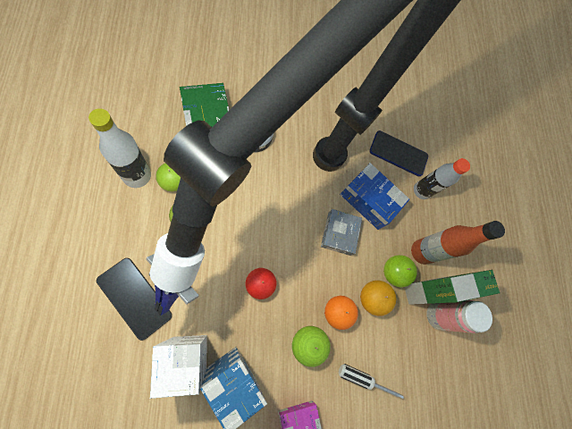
**Question:** Could you estimate how far the box @ (341, 232) is from the camera?
**Answer:** 29.6 inches

**Question:** Along the viewing direction, how far away is the screwdriver @ (363, 379)?
**Answer:** 26.8 inches

**Question:** Which has the larger depth value, the phone @ (399, 153) or the bottle @ (441, 179)?
**Answer:** The phone

**Question:** depth of the spot at (202, 408)
**Answer:** 25.2 inches

